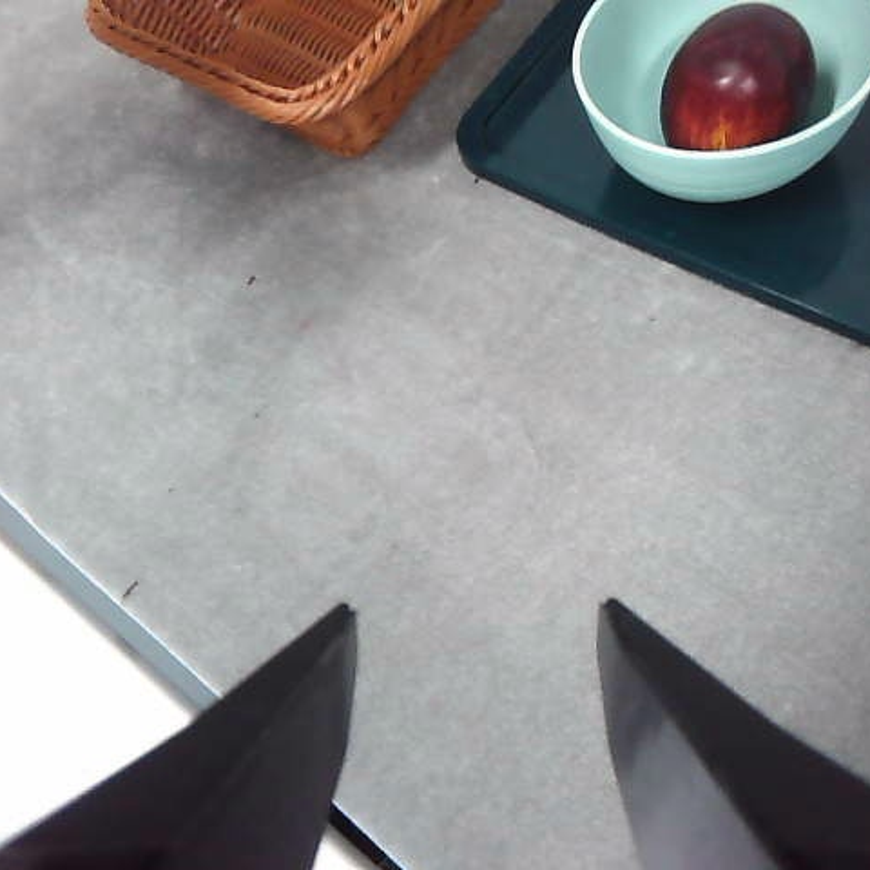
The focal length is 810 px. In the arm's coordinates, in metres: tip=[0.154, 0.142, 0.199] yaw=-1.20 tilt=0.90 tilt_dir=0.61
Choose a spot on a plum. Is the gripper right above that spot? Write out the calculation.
Plum: pixel (738, 77)
Spot straight below the gripper: (623, 767)
Gap right in the image ≈ 0.071 m
Gap up in the image ≈ 0.237 m
Image right, in the arm's axes = (cos(yaw), sin(yaw)) = (cos(-1.20), sin(-1.20)) = (0.362, -0.932)
Image up, in the arm's axes = (-sin(yaw), cos(yaw)) = (0.932, 0.362)
Move = gap right × image right + gap up × image up = 0.071 × (0.362, -0.932) + 0.237 × (0.932, 0.362) = (0.247, 0.020) m
New position = tip + move = (0.154, 0.142) + (0.247, 0.020) = (0.401, 0.162) m
Distance to move = √(0.247² + 0.020²) = 0.248 m
Lined up (within 0.02 m)? 0.248 ≥ 0.02, so no
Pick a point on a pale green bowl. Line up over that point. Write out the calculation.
Pale green bowl: pixel (731, 167)
Spot straight below the gripper: (623, 767)
Gap right in the image ≈ 0.063 m
Gap up in the image ≈ 0.199 m
Image right, in the arm's axes = (cos(yaw), sin(yaw)) = (cos(-1.20), sin(-1.20)) = (0.362, -0.932)
Image up, in the arm's axes = (-sin(yaw), cos(yaw)) = (0.932, 0.362)
Move = gap right × image right + gap up × image up = 0.063 × (0.362, -0.932) + 0.199 × (0.932, 0.362) = (0.208, 0.013) m
New position = tip + move = (0.154, 0.142) + (0.208, 0.013) = (0.362, 0.155) m
Distance to move = √(0.208² + 0.013²) = 0.208 m
Already lined up (within 0.02 m)? 0.208 ≥ 0.02, so no
